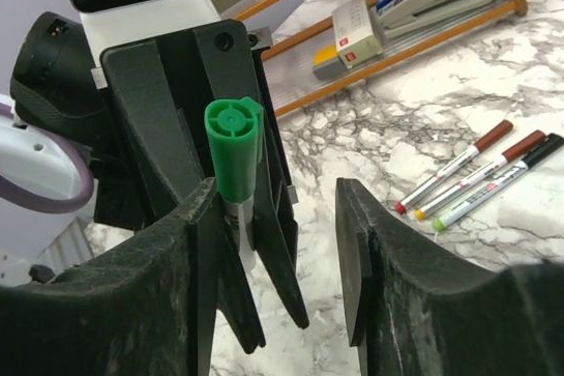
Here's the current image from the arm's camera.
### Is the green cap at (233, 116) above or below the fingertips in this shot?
Above

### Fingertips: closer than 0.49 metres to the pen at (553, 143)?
Yes

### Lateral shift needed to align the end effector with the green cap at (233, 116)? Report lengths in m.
Left by 0.009 metres

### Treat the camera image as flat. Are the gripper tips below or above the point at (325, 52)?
Below

